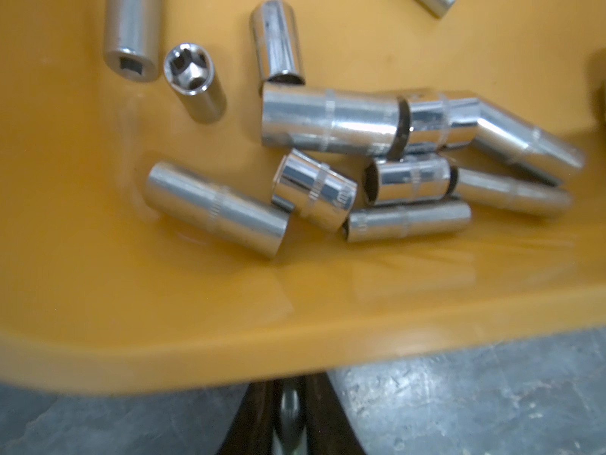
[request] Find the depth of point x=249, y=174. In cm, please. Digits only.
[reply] 9.6
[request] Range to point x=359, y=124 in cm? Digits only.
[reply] 8.6
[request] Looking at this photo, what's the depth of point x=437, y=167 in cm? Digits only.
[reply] 9.0
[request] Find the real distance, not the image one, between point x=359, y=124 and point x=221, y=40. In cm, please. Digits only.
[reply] 6.3
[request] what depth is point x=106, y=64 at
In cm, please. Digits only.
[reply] 8.4
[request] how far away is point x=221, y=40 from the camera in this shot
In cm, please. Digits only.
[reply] 9.8
